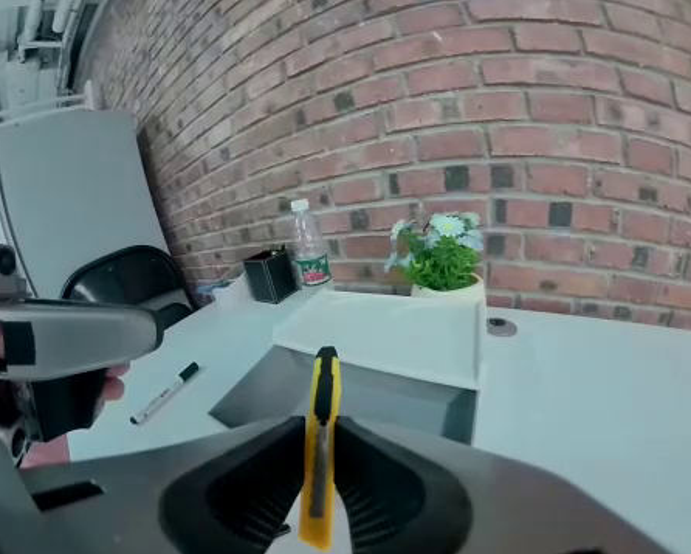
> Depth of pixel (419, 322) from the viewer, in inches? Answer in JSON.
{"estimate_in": 10.8}
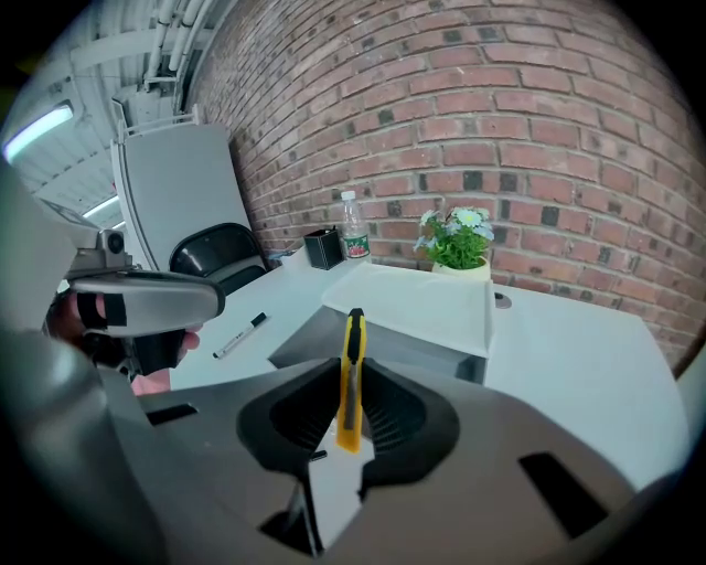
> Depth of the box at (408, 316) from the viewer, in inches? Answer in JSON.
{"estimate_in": 8.1}
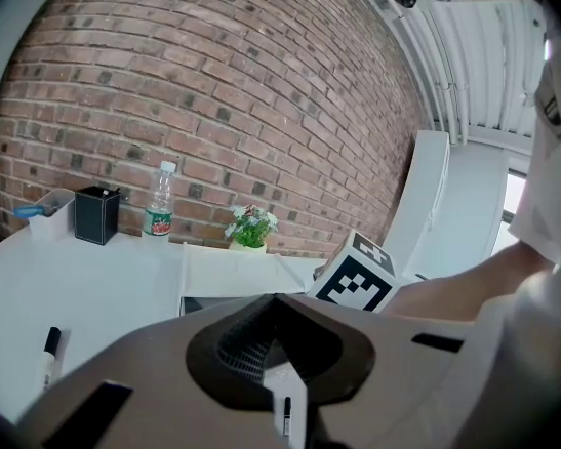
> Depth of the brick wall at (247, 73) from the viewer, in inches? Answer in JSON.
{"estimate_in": 13.3}
